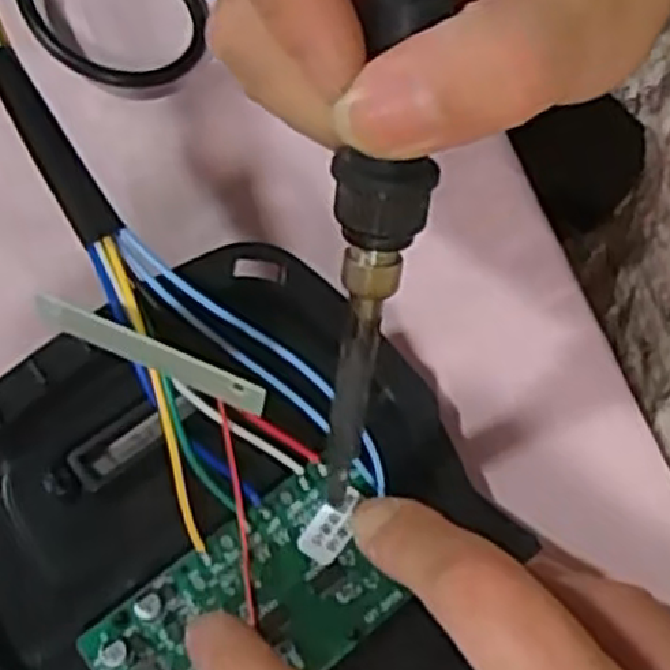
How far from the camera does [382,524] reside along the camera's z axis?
235 mm

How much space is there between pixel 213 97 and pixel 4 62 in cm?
9.0

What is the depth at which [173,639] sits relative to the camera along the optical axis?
0.782ft

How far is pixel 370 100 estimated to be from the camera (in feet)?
0.61

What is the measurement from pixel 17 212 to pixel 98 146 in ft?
0.10

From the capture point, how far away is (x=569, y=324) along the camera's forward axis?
0.28 meters

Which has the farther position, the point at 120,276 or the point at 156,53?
the point at 156,53

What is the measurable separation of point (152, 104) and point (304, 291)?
3.66 inches

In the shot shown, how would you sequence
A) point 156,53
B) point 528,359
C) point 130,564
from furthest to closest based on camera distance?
1. point 156,53
2. point 528,359
3. point 130,564

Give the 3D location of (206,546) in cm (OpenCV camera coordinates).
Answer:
(-3.1, 5.1, 24.8)

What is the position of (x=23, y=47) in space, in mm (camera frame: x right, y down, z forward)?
(-96, -88, 309)

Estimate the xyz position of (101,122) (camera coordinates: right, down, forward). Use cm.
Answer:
(-7.0, -6.4, 30.2)

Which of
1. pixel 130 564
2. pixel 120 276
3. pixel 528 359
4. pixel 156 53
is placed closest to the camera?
pixel 120 276

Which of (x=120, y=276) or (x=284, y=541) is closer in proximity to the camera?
(x=120, y=276)

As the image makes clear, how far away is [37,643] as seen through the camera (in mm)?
238

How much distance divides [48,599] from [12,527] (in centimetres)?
1.9

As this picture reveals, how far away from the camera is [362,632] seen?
0.24 meters

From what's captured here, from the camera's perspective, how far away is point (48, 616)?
9.44 inches

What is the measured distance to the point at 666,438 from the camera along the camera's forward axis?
0.916ft

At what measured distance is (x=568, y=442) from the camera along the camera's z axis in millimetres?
269

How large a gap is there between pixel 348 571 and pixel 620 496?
75mm

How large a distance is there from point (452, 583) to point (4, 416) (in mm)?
102

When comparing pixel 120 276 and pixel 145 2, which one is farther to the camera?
pixel 145 2
